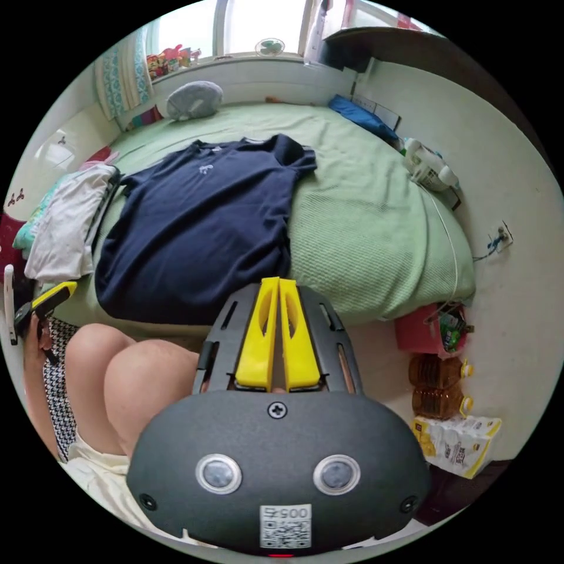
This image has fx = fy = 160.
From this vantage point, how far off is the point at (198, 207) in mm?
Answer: 301 millimetres.
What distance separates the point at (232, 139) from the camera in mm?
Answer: 440 millimetres.
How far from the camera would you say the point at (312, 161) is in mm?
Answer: 360 millimetres.
